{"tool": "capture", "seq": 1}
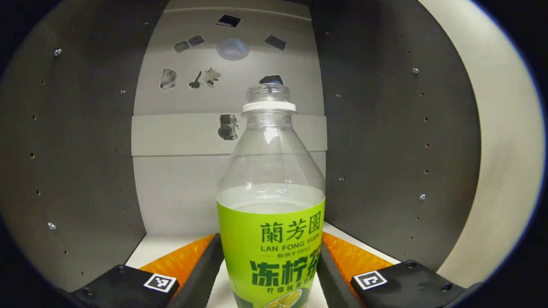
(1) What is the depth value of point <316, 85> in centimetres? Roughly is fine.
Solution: 35 cm
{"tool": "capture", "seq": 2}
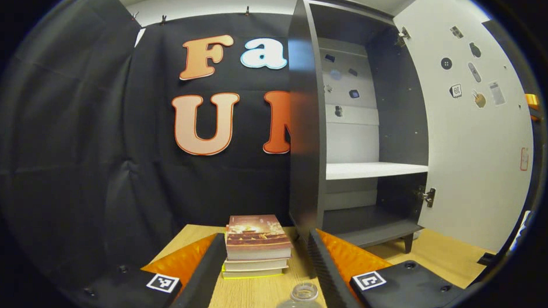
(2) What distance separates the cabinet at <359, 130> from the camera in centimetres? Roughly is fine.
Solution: 66 cm
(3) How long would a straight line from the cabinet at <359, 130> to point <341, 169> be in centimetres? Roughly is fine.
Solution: 32 cm
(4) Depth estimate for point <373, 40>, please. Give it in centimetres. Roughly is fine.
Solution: 58 cm
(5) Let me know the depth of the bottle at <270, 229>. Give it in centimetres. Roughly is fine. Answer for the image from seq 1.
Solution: 8 cm
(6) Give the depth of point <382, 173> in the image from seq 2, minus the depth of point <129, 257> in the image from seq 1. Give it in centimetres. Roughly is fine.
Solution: 21 cm
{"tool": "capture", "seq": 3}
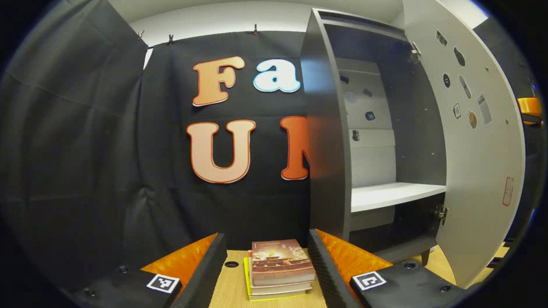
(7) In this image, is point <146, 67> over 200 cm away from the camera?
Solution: No
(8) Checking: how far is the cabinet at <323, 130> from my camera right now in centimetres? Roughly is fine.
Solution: 51 cm
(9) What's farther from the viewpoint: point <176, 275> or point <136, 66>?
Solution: Point <136, 66>
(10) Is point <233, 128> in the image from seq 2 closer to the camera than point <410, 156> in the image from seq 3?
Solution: No
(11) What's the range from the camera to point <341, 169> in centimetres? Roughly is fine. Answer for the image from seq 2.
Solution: 43 cm
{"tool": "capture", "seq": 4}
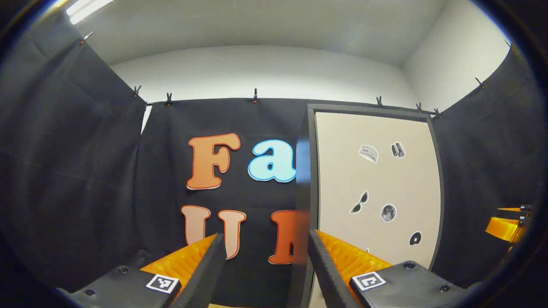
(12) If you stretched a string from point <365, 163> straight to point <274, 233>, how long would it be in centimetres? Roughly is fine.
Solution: 57 cm
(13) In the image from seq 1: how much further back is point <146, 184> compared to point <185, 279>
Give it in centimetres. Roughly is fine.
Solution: 19 cm
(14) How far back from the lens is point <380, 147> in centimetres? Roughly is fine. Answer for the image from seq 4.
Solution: 39 cm
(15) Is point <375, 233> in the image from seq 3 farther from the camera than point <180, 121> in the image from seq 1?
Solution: Yes
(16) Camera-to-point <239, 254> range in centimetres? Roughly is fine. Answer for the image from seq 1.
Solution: 9 cm
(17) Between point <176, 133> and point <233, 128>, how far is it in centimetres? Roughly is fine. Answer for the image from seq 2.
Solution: 27 cm
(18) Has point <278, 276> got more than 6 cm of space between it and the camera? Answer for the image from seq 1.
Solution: Yes
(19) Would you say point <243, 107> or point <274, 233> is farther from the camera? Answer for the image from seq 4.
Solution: Point <243, 107>
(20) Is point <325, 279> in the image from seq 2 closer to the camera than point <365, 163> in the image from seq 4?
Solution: Yes
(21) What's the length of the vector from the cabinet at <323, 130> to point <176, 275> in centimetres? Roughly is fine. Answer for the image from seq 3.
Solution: 50 cm
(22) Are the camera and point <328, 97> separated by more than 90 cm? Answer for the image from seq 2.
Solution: No
